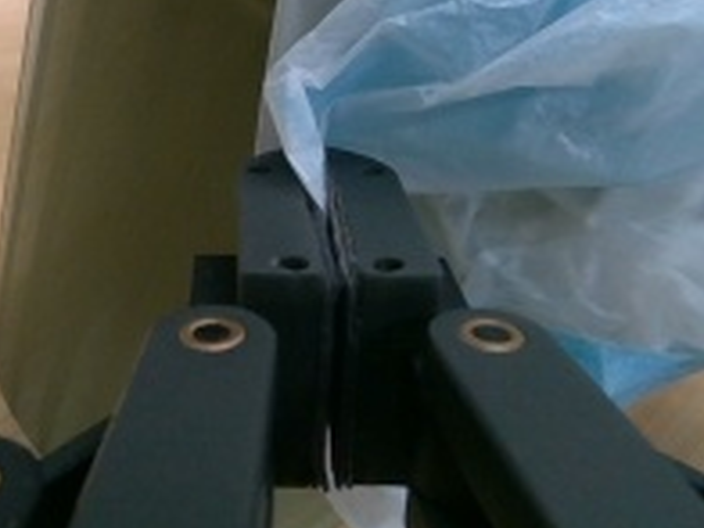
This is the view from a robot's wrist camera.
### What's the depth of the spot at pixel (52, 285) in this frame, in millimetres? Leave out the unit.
190

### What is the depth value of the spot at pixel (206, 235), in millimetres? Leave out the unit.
163

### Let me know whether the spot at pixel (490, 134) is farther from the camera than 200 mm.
no

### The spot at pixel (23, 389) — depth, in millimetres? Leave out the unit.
224

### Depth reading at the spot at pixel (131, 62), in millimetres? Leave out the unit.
147

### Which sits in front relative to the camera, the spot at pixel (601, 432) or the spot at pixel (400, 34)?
spot at pixel (601, 432)

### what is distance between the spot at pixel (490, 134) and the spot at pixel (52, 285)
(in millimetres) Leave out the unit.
125

